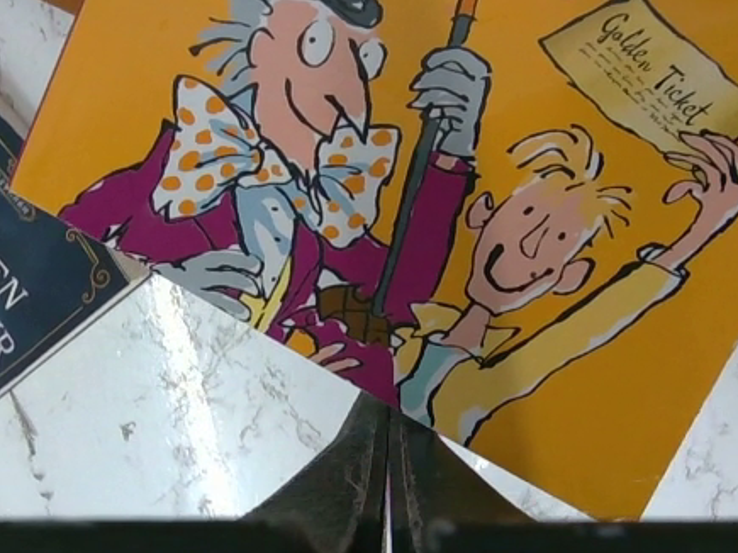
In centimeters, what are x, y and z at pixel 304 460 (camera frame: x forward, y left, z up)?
(34.7, 3.4, -9.7)

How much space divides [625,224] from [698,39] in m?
0.032

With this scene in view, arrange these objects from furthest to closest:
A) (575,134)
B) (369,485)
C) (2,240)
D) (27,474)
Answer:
1. (27,474)
2. (2,240)
3. (575,134)
4. (369,485)

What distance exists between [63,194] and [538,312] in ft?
0.284

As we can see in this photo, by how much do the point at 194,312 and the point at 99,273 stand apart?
0.167 feet

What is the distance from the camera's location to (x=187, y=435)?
1.130ft

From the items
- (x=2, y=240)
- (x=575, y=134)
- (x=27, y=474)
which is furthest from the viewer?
(x=27, y=474)

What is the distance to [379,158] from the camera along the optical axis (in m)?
0.114

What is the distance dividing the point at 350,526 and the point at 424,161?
0.208 feet

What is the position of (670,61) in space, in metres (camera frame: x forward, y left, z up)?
(0.107, -0.049, 0.035)

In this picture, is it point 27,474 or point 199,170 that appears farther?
point 27,474

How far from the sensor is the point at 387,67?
11.3 centimetres

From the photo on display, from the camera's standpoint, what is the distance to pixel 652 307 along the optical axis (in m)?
0.110

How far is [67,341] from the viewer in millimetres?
335

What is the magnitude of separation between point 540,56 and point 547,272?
36 millimetres

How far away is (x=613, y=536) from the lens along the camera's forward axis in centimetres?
3.3

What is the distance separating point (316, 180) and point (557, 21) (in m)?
0.048

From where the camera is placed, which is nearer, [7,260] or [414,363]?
[414,363]

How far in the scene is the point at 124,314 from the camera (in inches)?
13.13

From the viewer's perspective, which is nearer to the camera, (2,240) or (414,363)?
(414,363)

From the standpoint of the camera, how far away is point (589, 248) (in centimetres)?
11.1

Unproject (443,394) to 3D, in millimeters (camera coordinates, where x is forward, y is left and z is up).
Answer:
(115, -13, -21)

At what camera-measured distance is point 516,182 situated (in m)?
0.111
